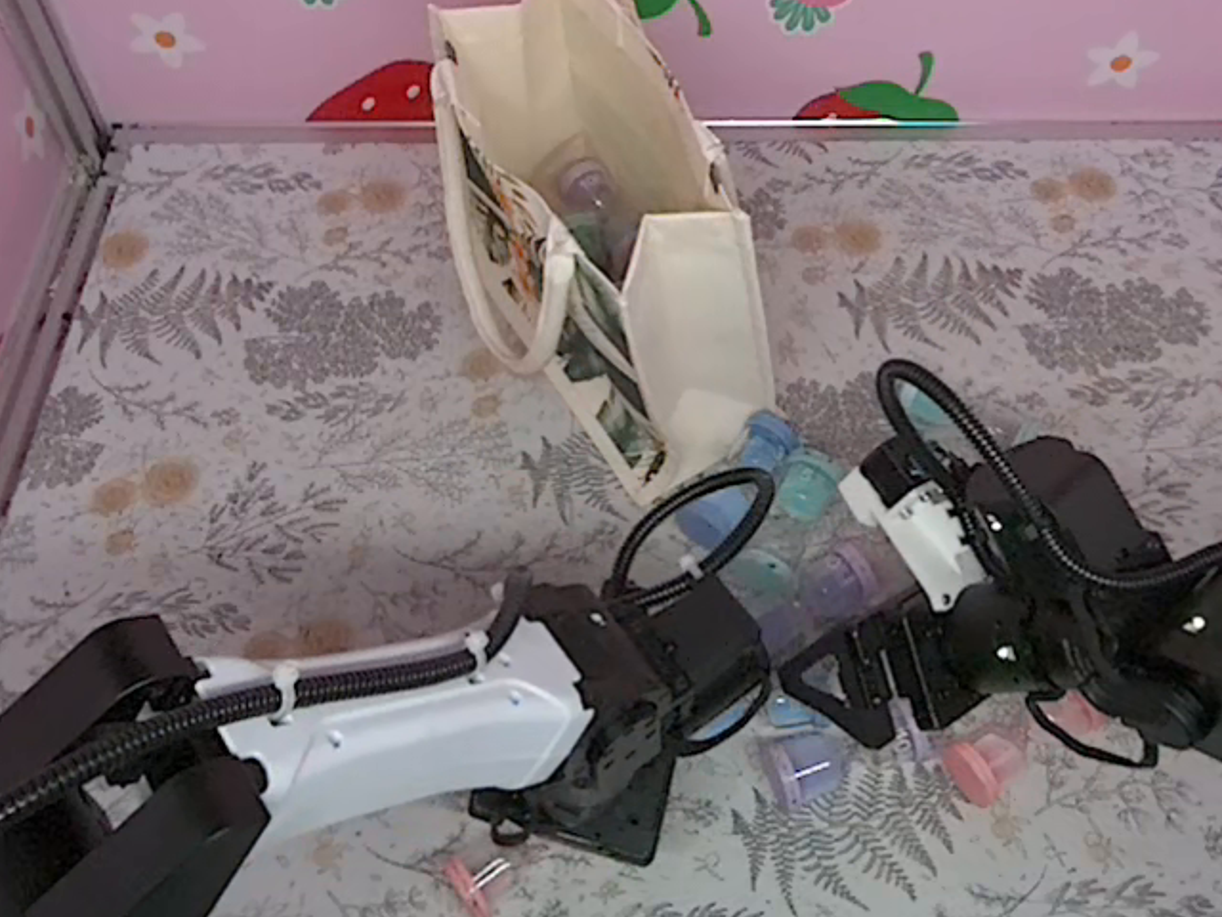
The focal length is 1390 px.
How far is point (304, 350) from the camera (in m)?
1.091
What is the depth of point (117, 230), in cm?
117.6
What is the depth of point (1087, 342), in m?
1.099
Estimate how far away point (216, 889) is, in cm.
44.8
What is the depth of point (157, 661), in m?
0.479
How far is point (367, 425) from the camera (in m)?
1.050
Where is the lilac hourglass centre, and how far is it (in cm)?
(802, 768), 84.7 cm
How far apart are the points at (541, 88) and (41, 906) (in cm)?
68.4
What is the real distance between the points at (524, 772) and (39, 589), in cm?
52.8
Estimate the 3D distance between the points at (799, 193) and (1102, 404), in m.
0.309
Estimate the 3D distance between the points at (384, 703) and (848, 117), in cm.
85.0
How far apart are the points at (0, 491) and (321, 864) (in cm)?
39.0
